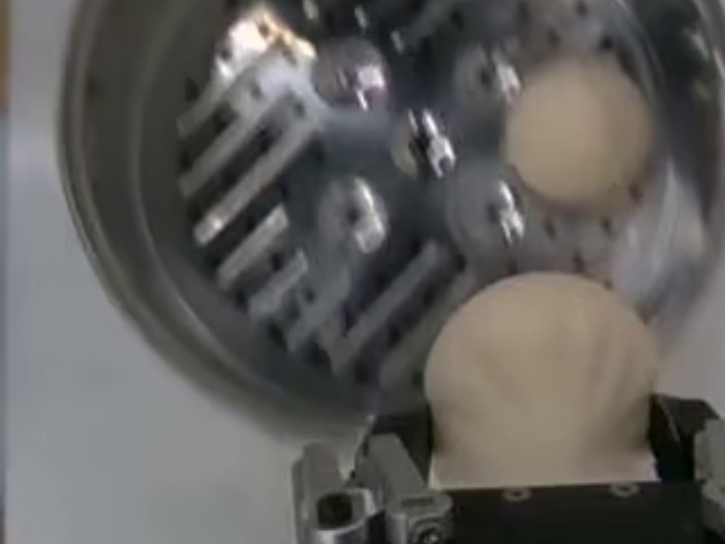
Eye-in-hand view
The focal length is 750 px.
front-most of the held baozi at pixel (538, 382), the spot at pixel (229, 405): the held baozi at pixel (538, 382)
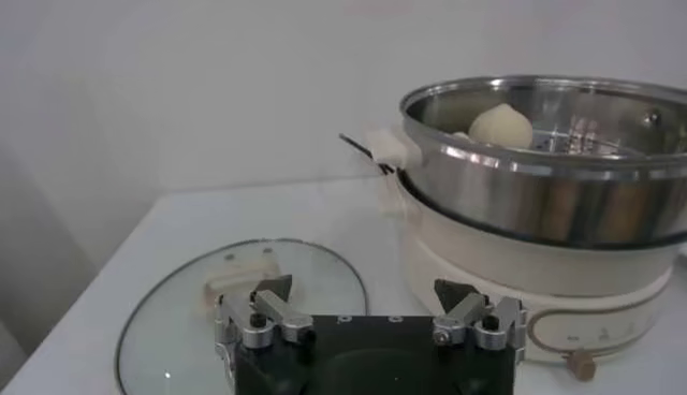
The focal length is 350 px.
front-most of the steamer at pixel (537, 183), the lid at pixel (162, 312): the steamer
